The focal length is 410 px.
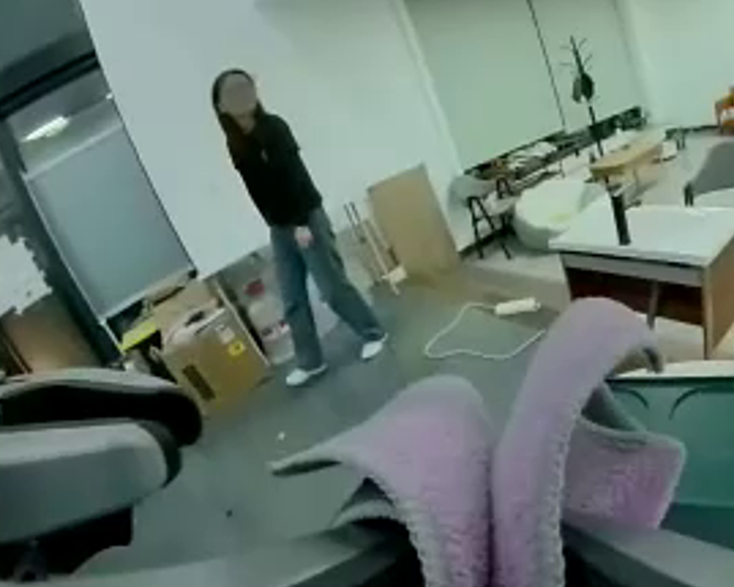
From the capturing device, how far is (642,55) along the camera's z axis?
4255mm

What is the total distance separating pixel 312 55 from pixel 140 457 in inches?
139.80

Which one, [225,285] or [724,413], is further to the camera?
[225,285]

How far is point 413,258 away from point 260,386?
1.69 metres

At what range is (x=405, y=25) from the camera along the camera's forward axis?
128.36 inches

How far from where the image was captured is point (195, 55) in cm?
281.5

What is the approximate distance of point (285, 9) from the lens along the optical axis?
2.96 meters

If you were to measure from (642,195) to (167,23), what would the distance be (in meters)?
4.29

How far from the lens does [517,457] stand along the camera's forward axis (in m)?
0.07

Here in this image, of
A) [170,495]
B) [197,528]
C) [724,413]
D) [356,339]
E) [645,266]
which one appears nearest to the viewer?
[724,413]

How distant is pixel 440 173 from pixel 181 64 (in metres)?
2.25

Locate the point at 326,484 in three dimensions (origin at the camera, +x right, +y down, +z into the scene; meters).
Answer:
(-0.179, 0.718, 1.523)

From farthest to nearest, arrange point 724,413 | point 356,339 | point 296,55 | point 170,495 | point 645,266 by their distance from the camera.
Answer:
point 296,55 → point 356,339 → point 170,495 → point 645,266 → point 724,413

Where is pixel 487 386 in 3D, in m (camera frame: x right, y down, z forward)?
(0.472, 0.379, 1.586)

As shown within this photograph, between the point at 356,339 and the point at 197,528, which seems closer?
the point at 197,528

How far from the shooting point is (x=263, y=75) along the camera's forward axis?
299.7cm

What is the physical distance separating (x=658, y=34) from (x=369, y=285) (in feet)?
16.97

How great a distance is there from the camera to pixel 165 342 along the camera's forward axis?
2569mm

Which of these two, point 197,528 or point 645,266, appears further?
point 197,528

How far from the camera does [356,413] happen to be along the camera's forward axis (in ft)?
6.08

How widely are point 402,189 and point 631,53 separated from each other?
13.267ft

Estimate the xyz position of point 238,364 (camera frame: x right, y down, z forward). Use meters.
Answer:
(-0.790, 0.424, 2.570)

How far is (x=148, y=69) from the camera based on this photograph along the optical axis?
272.5 cm
